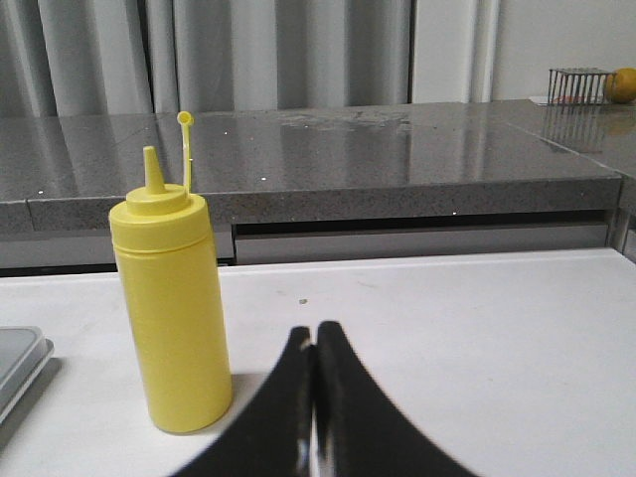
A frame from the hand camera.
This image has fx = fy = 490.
Which of the point at (x=21, y=380) and the point at (x=33, y=85) is at the front, depth-wise? Answer in JSON.
Answer:
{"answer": "point at (x=21, y=380)"}
Tell me which of the point at (x=544, y=250) and the point at (x=459, y=45) is more distant from the lens. Answer in JSON.
Answer:
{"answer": "point at (x=459, y=45)"}
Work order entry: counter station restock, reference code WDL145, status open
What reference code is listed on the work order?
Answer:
The reference code is WDL145.
Which one is more distant from the lens: the point at (x=337, y=61) or the point at (x=368, y=283)? Answer in JSON.
Answer:
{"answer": "point at (x=337, y=61)"}
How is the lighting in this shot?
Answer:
Bright and fairly even
Along the viewing direction, how far away is the bottle seen at (x=171, y=303) (inches)? Answer in JSON.
Answer:
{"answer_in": 12}
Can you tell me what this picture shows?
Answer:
A yellow squeeze bottle stands on a white surface in front of a raised dark speckled countertop, with a grey curtain behind it, a dark gripper-like shape at the bottom edge, and a wire basket and a round orange object at the far right.
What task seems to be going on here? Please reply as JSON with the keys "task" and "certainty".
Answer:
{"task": "possibly approaching the items on the white surface with a gripper, though nothing is visibly being held", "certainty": "low"}
